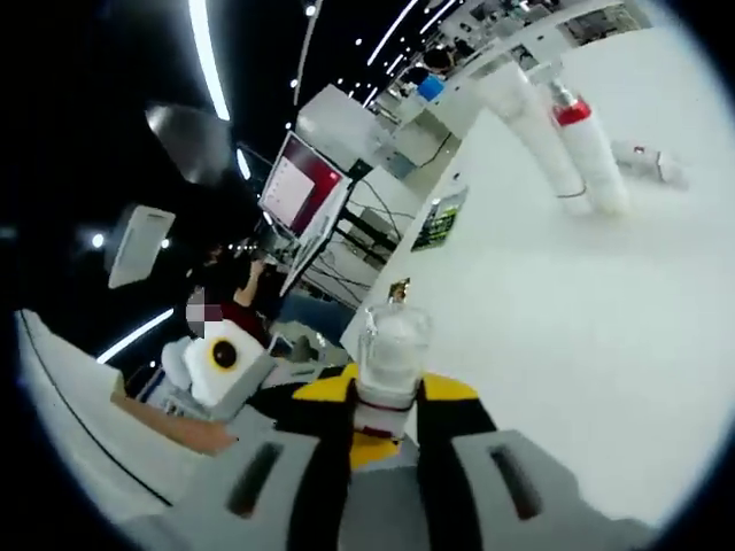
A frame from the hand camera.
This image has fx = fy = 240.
Measured from the camera, the spot at column 311, row 114 is three hundred ninety-six centimetres away.
The camera sees the spot at column 347, row 248 at a depth of one hundred ninety-seven centimetres.
The cap near column 393, row 342 appears at a camera distance of eleven centimetres.
